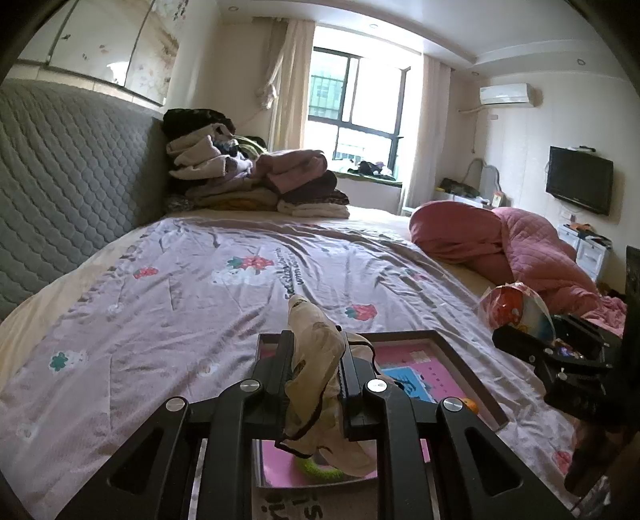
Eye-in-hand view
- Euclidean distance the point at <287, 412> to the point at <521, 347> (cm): 15.8
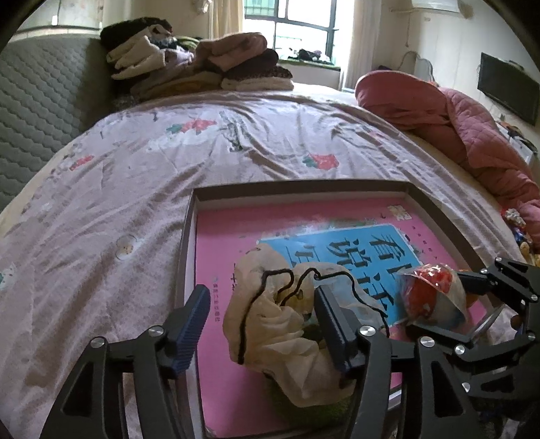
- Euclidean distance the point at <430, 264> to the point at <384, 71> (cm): 84.3
